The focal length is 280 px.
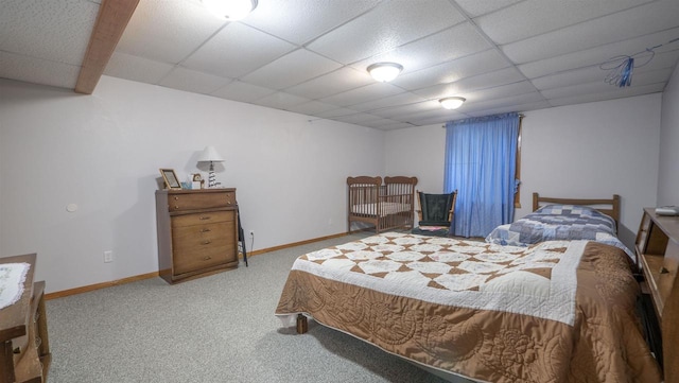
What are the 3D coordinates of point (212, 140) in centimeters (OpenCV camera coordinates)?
(-168, -67, 369)

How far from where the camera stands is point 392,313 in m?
1.52

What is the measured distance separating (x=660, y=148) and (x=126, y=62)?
5940 mm

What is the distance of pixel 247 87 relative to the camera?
129 inches

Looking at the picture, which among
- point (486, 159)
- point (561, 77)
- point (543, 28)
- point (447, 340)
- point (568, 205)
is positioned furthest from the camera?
point (486, 159)

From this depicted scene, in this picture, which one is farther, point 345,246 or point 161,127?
point 161,127

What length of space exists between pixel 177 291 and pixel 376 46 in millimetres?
2974

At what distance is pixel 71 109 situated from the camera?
2.75 metres

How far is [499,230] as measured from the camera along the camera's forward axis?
3.36 m

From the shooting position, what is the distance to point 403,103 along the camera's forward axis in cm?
397

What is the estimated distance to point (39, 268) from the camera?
264 centimetres

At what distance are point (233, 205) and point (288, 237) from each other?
1304mm

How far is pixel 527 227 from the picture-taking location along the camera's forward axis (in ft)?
10.4

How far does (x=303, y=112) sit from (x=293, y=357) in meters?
3.67

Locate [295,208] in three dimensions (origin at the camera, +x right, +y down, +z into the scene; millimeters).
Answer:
(-738, 285, 4680)

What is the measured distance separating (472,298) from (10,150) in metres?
3.85

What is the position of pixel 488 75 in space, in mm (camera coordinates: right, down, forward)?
(1544, -1198, 2893)

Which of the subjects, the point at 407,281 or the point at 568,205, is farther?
the point at 568,205

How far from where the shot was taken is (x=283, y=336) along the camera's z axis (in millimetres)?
2020

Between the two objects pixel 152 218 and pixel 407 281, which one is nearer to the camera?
pixel 407 281

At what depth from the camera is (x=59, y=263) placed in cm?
273

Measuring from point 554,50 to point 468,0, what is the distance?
1187 mm

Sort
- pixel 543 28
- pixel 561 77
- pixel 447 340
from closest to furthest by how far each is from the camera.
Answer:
pixel 447 340, pixel 543 28, pixel 561 77
